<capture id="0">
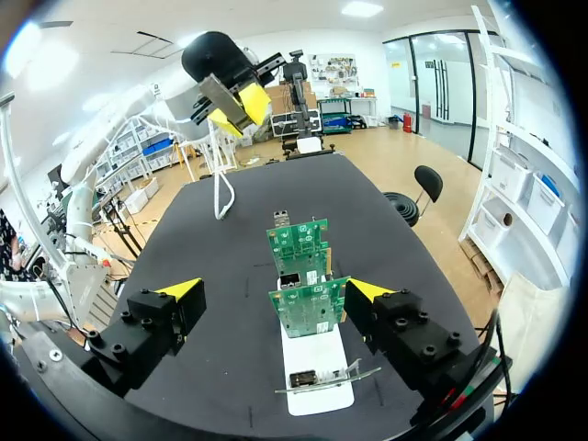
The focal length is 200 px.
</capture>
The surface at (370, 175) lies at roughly 7ft from the camera.
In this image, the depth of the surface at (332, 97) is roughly 11ft.
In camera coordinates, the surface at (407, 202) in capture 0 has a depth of 3ft.
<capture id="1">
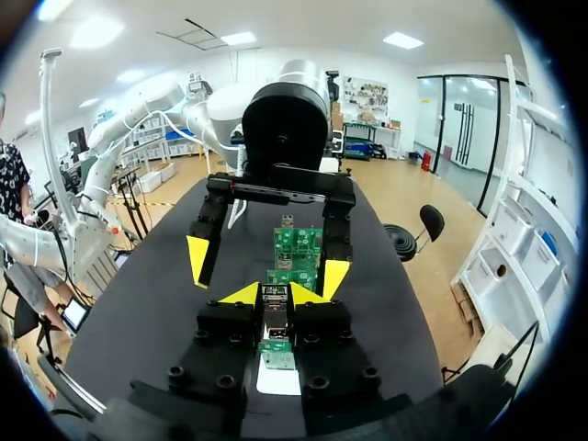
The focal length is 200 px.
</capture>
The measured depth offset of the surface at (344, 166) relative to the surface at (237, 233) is 9ft.
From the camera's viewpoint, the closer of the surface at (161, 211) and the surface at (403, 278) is the surface at (403, 278).
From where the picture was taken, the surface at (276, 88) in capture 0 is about 10ft away.
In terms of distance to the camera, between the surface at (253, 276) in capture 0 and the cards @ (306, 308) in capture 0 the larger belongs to the surface at (253, 276) in capture 0.
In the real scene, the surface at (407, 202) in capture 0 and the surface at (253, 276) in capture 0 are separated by 3ft, point to point.
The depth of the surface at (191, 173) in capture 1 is 10ft.
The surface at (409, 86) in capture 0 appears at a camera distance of 9ft.
